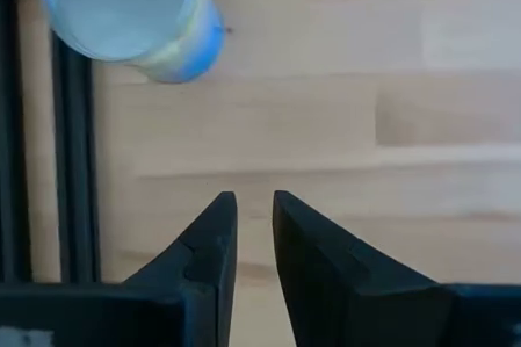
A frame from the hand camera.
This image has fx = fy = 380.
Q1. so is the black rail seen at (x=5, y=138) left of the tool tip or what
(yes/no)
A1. Yes.

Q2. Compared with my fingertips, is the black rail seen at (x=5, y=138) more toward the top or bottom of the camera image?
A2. Top.

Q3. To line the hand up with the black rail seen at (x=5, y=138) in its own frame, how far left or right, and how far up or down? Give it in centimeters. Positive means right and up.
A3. [-15.6, -3.0]

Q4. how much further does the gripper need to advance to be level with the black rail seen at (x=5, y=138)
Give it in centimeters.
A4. 14.5

